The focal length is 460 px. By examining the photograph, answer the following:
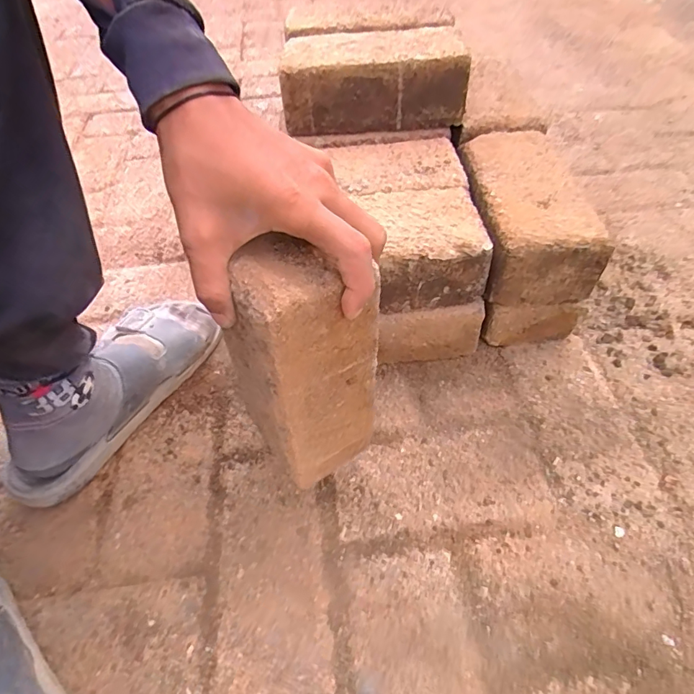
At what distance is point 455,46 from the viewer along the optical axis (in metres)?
0.500

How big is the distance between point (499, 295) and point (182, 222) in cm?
31.9

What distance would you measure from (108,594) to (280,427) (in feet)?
0.771

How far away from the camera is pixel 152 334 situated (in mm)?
504

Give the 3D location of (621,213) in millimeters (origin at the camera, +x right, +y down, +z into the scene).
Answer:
(415, -202, 697)

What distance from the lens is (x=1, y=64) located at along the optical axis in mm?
259

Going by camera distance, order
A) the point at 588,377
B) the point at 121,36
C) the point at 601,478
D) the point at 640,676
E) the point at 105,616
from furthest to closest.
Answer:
1. the point at 588,377
2. the point at 601,478
3. the point at 105,616
4. the point at 640,676
5. the point at 121,36

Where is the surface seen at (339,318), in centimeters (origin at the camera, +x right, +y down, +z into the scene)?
(-0.4, -1.6, 26.7)

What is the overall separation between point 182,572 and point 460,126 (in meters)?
0.559

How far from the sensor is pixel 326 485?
1.463 ft

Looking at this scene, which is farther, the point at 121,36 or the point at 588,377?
the point at 588,377

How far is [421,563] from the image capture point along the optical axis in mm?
399

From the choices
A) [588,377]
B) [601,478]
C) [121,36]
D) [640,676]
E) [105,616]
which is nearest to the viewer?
[121,36]

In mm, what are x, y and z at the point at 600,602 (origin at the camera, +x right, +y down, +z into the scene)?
(207, 209, 377)

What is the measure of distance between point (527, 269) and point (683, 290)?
0.300 metres

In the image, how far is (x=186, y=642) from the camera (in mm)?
372

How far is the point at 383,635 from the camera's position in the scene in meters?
0.367

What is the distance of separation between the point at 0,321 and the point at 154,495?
0.219 metres

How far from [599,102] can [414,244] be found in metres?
0.778

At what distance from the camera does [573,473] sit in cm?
44.2

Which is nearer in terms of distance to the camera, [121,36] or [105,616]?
[121,36]

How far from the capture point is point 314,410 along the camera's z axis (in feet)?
1.036
